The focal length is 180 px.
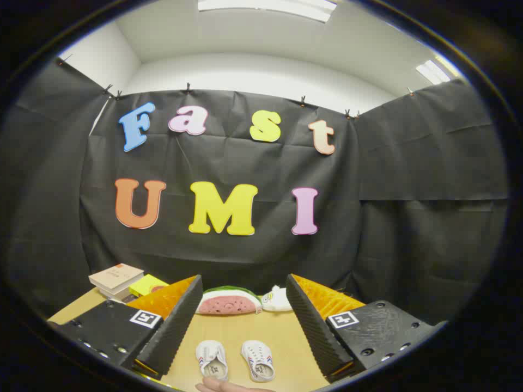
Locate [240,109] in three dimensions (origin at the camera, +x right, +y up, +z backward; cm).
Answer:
(-12.0, 60.7, -94.7)

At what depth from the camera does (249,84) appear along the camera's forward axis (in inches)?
38.94

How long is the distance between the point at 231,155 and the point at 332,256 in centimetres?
91.2

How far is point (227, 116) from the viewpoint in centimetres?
92.9

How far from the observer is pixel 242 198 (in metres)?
0.916

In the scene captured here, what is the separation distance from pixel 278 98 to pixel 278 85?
0.601 ft

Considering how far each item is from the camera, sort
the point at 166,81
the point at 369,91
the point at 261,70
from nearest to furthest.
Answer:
1. the point at 166,81
2. the point at 261,70
3. the point at 369,91

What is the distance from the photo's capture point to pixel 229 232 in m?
0.879

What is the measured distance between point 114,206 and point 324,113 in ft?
4.995

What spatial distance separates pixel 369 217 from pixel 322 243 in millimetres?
358

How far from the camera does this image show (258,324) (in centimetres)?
51.5

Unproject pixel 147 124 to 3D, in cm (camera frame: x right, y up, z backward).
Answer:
(-69.7, 52.2, -83.4)

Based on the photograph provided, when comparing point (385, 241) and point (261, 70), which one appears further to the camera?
point (261, 70)

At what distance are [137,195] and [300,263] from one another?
3.409ft

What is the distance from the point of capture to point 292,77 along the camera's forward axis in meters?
1.063

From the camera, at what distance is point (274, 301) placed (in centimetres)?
60.7

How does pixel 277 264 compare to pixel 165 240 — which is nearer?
pixel 165 240

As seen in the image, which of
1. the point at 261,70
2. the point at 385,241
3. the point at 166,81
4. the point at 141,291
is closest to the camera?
the point at 141,291

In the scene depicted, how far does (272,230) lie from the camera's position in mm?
923

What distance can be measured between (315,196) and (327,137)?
0.460 meters

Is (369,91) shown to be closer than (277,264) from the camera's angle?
No

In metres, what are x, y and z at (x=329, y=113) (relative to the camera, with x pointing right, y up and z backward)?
(0.500, 0.679, -1.059)

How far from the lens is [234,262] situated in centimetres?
85.8
